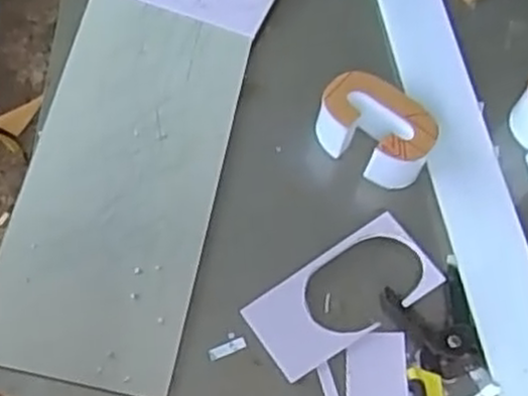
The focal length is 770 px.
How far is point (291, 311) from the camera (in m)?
0.517
